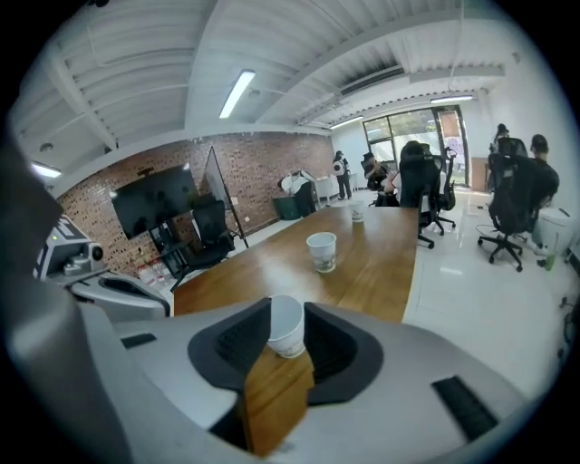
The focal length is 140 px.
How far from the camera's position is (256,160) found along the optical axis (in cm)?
317.4

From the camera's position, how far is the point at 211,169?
191.3 centimetres

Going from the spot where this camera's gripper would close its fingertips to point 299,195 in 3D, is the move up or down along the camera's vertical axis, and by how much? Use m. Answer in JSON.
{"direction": "up", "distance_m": 0.836}

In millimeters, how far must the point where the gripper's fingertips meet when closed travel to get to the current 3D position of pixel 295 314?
106

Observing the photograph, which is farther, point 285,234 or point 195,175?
point 195,175

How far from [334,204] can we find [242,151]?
9.301ft

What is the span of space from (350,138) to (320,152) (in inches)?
54.62

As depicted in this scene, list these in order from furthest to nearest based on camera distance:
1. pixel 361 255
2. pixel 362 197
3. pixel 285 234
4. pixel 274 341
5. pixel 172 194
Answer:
pixel 362 197, pixel 172 194, pixel 285 234, pixel 361 255, pixel 274 341

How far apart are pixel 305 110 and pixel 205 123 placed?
8.922 feet

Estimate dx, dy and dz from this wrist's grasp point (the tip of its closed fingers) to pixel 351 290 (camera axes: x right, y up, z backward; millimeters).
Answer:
(144, -81, -162)

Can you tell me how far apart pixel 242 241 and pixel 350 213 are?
8.741 feet

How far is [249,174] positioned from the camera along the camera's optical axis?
10.200ft

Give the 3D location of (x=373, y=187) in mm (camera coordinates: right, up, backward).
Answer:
(1821, 899, -2568)

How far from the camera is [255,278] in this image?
0.40 metres

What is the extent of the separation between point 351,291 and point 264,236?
2.79m

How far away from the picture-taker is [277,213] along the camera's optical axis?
12.214 ft

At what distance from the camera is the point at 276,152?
11.472ft

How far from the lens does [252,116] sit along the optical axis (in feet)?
9.39

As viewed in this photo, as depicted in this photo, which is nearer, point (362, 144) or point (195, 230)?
point (195, 230)

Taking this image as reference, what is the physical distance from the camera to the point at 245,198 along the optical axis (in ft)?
10.21

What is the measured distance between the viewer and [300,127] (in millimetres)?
3909

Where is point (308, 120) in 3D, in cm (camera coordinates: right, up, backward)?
(61.0, 327.6, -347.2)

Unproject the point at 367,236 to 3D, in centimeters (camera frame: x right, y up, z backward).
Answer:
(28.5, -2.8, -45.1)

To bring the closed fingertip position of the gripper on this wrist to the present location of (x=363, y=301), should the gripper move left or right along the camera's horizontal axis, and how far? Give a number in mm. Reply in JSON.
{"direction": "right", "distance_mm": 157}

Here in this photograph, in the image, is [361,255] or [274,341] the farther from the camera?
[361,255]

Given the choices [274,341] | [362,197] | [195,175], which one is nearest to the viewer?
[274,341]

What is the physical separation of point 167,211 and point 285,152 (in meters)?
3.31
